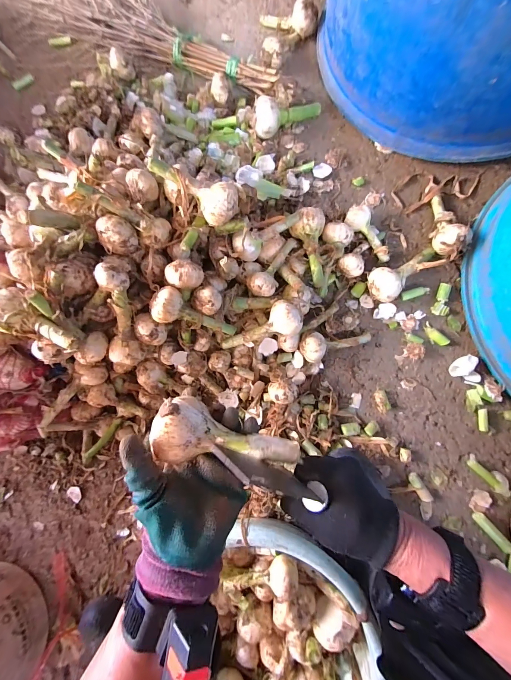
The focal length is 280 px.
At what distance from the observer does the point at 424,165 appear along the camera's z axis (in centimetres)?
55.2

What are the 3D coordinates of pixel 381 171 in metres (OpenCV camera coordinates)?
(0.251, -0.335, 0.558)

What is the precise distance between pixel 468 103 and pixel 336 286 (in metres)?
0.333

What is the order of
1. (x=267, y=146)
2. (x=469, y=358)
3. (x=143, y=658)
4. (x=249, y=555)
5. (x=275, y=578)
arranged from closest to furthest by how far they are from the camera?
(x=143, y=658), (x=275, y=578), (x=249, y=555), (x=469, y=358), (x=267, y=146)

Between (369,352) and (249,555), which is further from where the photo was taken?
(369,352)

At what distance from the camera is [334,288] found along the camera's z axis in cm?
54.1

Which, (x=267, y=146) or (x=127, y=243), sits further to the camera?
(x=267, y=146)

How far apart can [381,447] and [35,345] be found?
1.823 ft

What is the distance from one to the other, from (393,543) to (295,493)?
9.0cm

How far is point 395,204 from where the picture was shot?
0.545 metres

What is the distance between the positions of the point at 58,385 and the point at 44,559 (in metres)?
0.352

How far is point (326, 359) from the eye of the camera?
1.717ft

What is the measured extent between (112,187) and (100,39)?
562 mm

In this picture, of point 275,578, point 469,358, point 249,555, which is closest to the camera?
point 275,578

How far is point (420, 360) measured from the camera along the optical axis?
0.501 m

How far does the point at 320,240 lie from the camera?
52.5 centimetres

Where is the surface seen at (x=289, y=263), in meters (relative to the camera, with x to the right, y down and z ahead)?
(0.061, -0.138, 0.502)

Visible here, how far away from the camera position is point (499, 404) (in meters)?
0.471

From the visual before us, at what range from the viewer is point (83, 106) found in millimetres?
586

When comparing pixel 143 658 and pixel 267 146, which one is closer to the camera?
pixel 143 658

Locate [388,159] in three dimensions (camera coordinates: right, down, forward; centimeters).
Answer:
(26.5, -36.0, 56.0)

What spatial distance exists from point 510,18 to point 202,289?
488mm

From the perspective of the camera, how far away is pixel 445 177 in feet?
1.774
